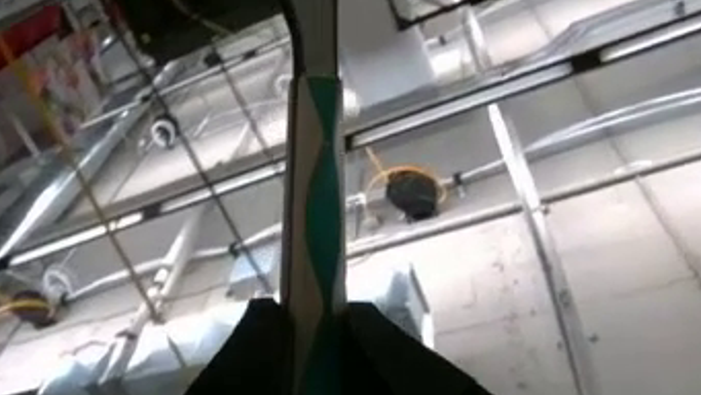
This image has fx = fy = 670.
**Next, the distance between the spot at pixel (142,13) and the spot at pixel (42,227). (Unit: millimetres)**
around 2930 millimetres

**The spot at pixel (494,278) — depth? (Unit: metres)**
around 3.372 metres

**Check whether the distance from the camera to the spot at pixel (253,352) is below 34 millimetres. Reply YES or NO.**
NO

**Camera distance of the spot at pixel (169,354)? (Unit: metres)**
around 3.376 metres

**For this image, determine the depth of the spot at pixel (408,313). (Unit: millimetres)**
around 3077 millimetres

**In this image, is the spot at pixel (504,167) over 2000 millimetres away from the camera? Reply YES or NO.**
YES

